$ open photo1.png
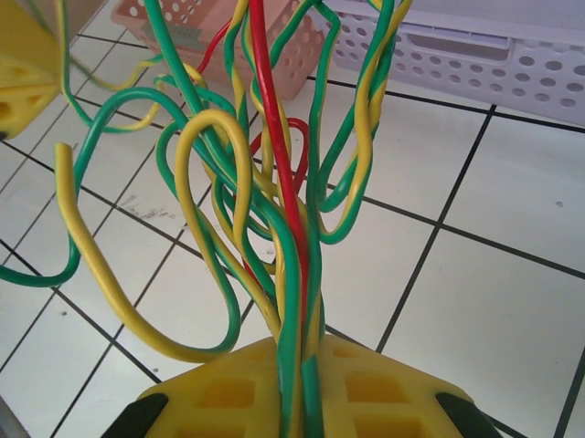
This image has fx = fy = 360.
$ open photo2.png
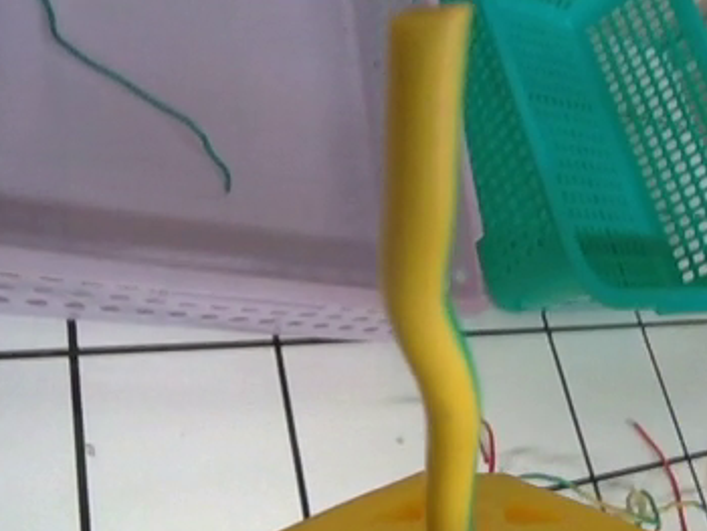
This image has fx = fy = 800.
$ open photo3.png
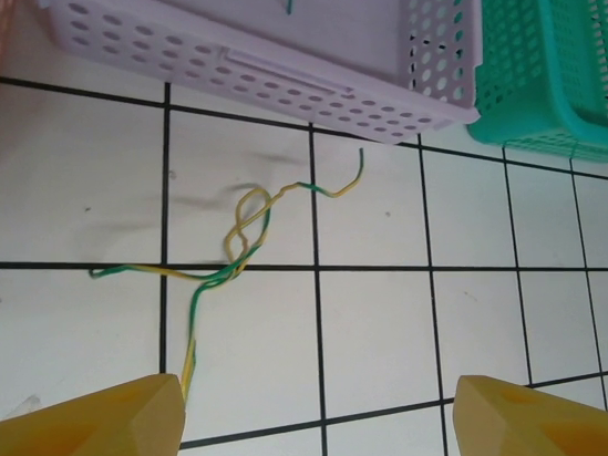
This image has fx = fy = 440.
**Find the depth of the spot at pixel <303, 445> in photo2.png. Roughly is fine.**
411mm

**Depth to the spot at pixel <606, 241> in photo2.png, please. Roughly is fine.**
597mm

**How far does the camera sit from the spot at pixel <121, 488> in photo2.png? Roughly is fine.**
362mm

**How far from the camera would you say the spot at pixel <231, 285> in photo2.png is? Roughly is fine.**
333mm

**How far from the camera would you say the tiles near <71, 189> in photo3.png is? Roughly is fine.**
242mm

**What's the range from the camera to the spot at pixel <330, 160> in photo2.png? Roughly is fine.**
494mm

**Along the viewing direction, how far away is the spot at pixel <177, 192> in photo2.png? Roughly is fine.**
433mm

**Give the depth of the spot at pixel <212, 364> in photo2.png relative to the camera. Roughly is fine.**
405mm

